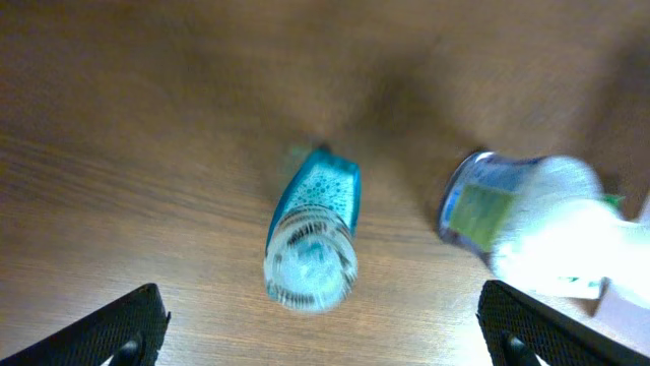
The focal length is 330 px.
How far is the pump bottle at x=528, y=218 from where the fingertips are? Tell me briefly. Roughly 5.4 inches.
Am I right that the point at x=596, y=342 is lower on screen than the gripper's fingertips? Yes.
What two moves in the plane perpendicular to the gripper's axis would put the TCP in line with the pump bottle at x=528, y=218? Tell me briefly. Shift 4.3 inches right and 0.9 inches down.
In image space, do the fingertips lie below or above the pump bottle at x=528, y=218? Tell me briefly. In the picture, the fingertips are below the pump bottle at x=528, y=218.
